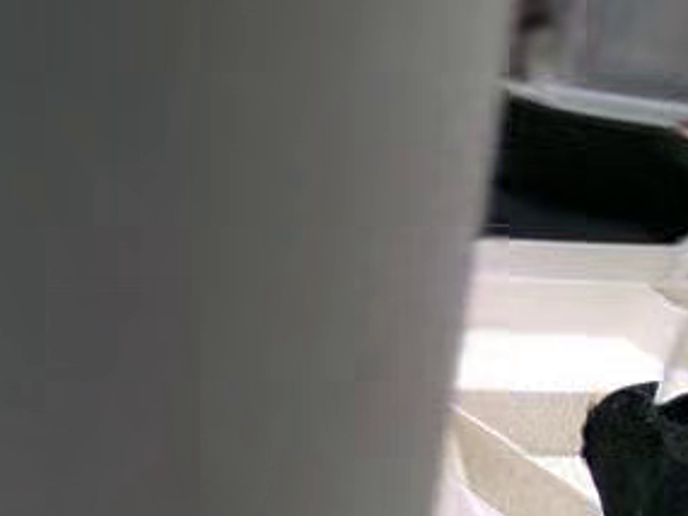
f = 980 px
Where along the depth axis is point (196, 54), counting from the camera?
~39 millimeters
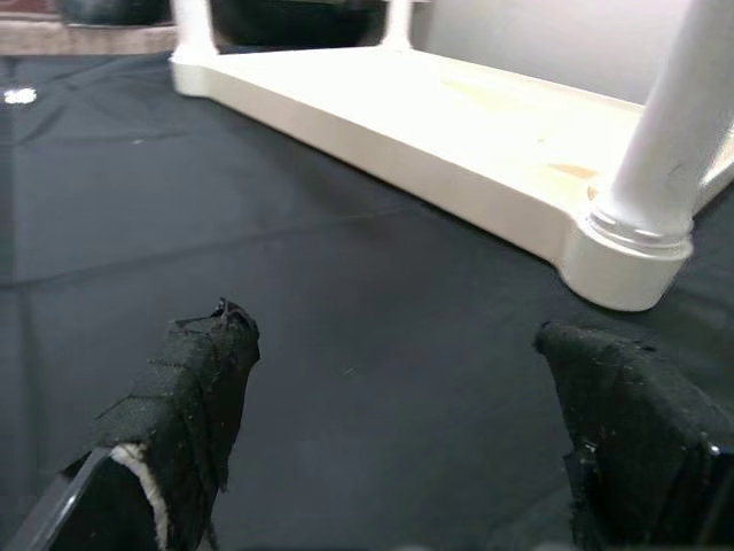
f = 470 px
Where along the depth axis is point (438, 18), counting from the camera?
~835 millimeters
